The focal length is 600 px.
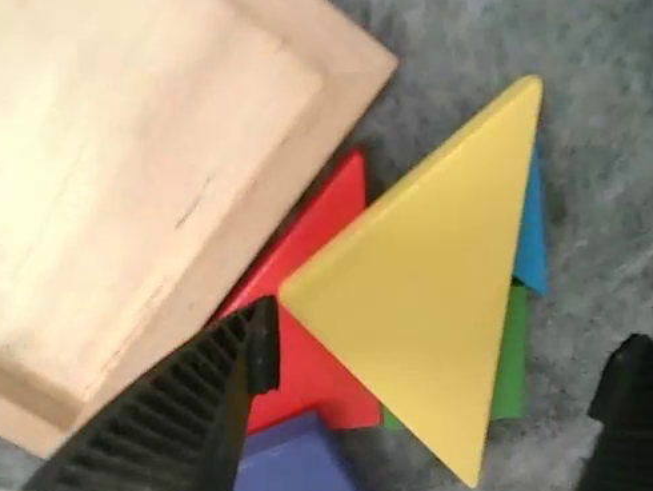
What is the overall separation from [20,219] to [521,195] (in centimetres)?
11.0

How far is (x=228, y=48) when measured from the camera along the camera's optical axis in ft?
0.414

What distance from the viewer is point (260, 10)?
0.118 meters

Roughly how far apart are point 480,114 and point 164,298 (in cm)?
8.3

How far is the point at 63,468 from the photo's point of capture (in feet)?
0.265

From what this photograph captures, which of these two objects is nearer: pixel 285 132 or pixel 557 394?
pixel 285 132

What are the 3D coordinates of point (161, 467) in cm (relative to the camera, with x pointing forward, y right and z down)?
(8.5, -2.3, 3.1)

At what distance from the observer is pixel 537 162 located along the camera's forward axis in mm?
134

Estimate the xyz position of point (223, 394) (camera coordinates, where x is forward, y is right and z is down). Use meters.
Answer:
(0.101, -0.017, 0.025)

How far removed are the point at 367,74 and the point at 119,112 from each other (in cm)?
5.4

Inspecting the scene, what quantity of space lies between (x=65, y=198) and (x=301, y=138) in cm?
5.5

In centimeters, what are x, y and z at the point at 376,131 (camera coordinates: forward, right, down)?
(13.6, 1.1, -2.6)

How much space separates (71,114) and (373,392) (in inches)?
3.56

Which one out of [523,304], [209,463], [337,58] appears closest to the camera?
[209,463]

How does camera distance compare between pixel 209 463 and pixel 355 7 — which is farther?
pixel 355 7

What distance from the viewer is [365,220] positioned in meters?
0.127

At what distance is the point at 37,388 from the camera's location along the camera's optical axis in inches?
5.78

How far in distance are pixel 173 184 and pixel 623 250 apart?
10.9 centimetres

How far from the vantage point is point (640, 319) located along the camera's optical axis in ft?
0.508

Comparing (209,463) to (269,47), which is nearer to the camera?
(209,463)

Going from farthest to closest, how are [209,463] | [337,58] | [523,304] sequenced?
[523,304] → [337,58] → [209,463]

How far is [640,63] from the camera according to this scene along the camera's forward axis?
0.135 m

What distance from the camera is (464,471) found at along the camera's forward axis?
147 millimetres
